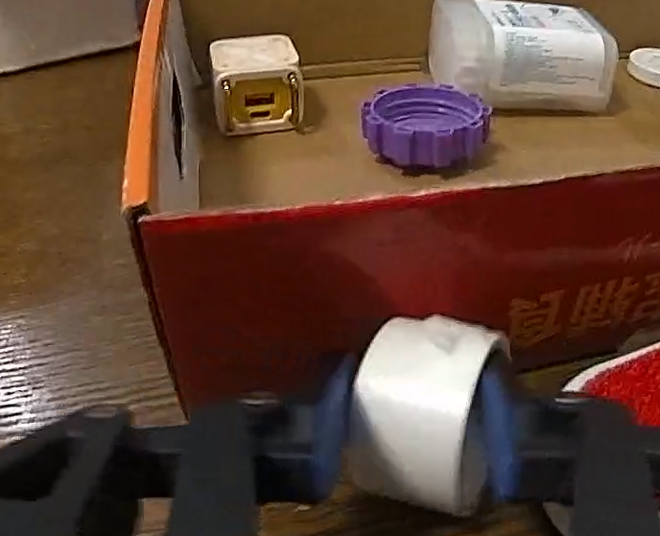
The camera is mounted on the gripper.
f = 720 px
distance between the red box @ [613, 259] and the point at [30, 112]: 11.9 inches
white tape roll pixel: [421, 428]
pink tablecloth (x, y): no pink tablecloth visible
